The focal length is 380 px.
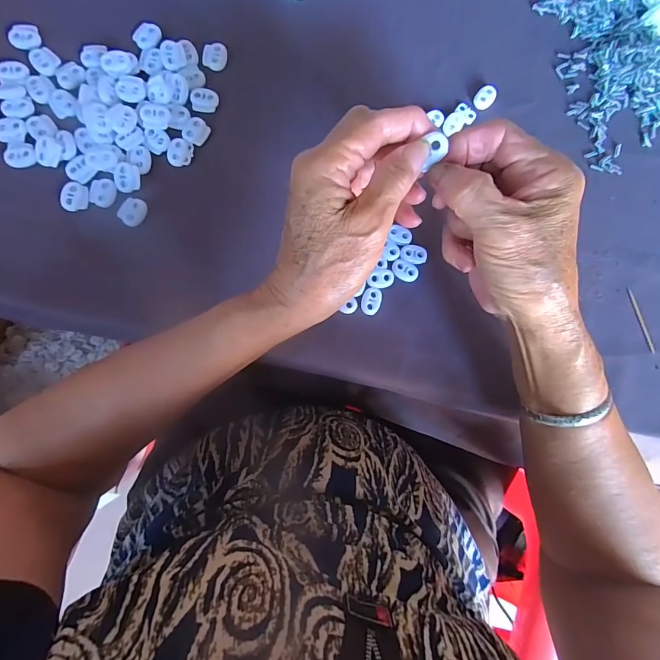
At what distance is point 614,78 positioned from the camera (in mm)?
349

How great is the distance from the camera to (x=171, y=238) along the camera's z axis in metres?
0.323

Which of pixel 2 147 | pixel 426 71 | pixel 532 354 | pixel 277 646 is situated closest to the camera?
pixel 277 646

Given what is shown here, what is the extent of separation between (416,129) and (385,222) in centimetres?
5.9

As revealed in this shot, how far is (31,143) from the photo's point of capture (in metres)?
0.296

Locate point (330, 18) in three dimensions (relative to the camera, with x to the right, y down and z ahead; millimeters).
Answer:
(1, -273, 332)

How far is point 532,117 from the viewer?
1.130ft

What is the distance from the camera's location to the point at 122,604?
7.23 inches

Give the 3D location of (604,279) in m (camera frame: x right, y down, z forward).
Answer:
(0.243, -0.045, 0.335)

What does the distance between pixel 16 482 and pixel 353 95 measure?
373 millimetres

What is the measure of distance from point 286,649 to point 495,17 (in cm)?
49.2

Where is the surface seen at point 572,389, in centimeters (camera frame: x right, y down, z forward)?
(15.1, 3.7, 23.5)

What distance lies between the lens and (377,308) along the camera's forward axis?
0.308 metres

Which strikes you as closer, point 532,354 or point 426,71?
point 532,354

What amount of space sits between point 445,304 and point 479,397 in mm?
80

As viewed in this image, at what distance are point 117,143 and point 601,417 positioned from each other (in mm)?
400

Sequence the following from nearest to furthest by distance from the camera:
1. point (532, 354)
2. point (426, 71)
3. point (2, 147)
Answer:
1. point (532, 354)
2. point (2, 147)
3. point (426, 71)

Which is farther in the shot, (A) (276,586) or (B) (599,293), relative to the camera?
(B) (599,293)

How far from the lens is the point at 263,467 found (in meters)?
0.292

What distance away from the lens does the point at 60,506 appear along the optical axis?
0.753 ft

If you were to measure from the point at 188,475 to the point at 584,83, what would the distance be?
0.499m

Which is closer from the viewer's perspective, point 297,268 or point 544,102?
point 297,268

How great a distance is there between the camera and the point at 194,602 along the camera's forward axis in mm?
176
